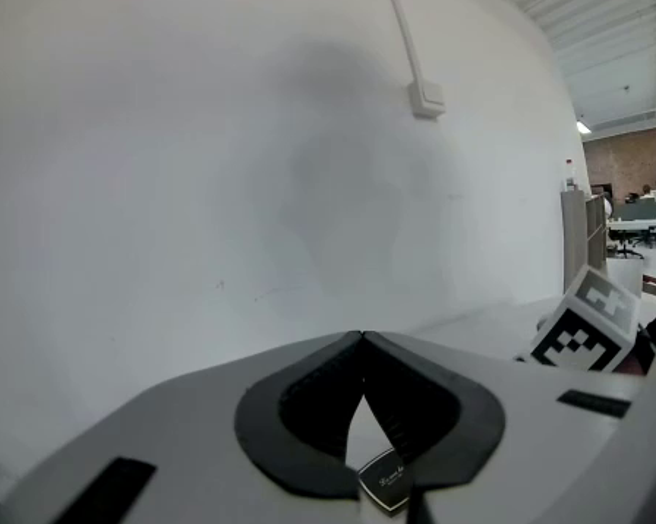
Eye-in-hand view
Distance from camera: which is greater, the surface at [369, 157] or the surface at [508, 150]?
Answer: surface at [508, 150]
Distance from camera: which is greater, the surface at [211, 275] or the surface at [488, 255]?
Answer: surface at [488, 255]
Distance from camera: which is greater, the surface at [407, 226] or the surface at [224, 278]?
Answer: surface at [407, 226]
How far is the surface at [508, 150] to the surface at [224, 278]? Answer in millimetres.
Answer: 954
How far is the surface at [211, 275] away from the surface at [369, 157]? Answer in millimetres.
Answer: 390
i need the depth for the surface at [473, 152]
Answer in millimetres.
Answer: 517
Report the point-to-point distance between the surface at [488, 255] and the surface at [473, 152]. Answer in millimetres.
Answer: 327
